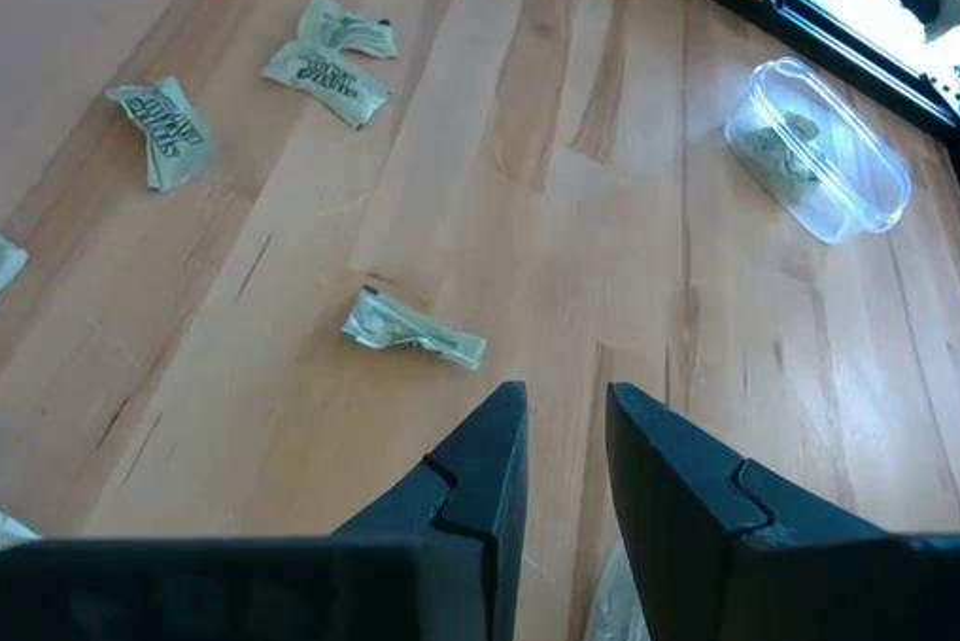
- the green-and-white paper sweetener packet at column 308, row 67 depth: 31 centimetres
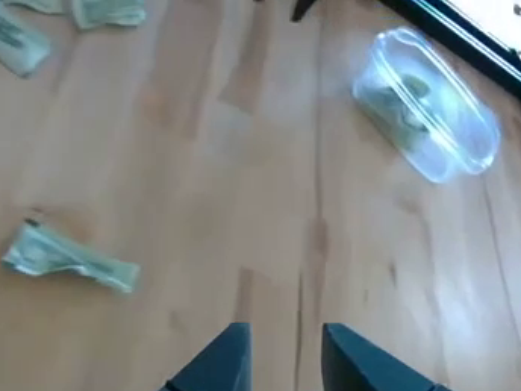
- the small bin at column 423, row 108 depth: 42 centimetres
